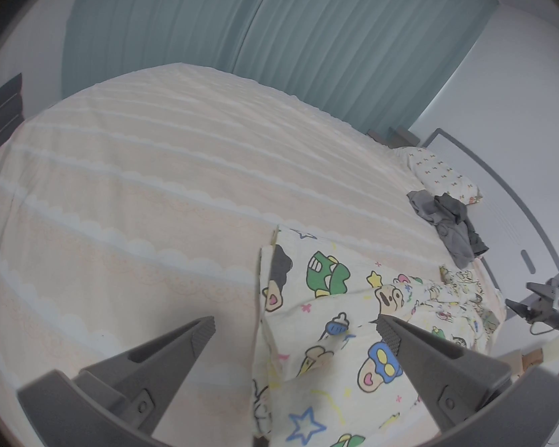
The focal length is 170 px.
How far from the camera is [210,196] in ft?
0.61

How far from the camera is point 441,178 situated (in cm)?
84.6

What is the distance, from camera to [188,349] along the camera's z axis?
0.214ft

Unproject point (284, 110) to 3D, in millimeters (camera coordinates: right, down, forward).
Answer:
(13, -418, 582)

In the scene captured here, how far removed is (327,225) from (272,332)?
0.535 ft

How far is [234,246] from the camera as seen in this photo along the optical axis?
0.16m

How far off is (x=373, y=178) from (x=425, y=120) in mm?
1598

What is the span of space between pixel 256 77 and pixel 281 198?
1.34 m

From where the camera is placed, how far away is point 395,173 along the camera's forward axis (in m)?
0.67

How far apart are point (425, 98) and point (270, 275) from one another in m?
2.13

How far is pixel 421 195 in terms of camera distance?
513 millimetres

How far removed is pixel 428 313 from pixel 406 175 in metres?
0.92

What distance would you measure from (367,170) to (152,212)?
540 millimetres

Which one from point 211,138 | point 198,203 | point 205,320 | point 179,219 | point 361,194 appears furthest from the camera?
point 361,194

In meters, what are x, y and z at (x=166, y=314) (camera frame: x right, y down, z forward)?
(-0.080, 0.062, 0.101)

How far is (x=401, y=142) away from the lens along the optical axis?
4.397 feet

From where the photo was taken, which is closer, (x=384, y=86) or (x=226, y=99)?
(x=226, y=99)

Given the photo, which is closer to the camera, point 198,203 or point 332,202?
point 198,203

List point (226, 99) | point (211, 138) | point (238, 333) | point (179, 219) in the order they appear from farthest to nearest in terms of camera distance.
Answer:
point (226, 99) > point (211, 138) > point (179, 219) > point (238, 333)

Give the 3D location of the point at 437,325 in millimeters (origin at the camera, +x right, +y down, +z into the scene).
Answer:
(211, 136, 153)

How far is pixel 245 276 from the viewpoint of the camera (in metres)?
0.14

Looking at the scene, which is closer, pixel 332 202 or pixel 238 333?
pixel 238 333

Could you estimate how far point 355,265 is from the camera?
16.8cm
